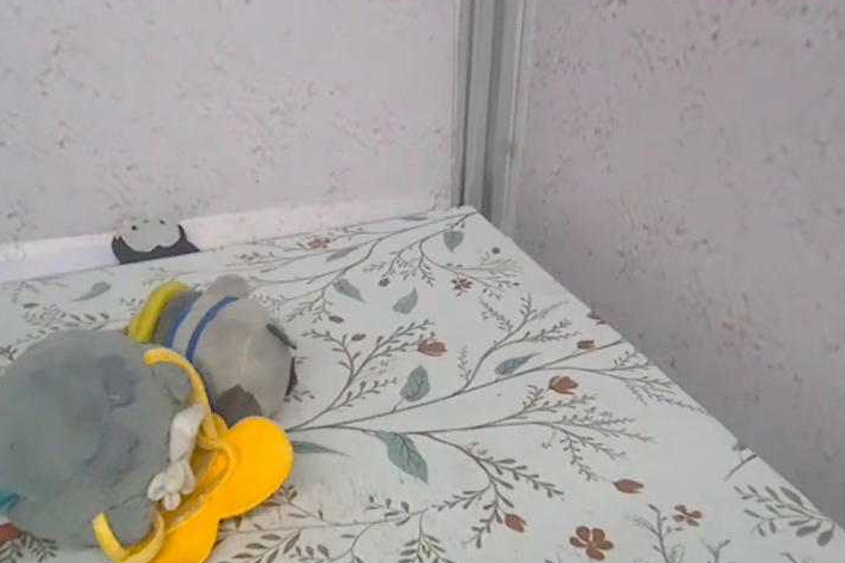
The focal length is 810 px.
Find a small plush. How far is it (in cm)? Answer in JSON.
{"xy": [222, 331], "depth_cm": 36.5}
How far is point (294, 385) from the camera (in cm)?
39.5
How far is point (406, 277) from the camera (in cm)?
52.0
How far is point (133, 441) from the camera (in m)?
0.294
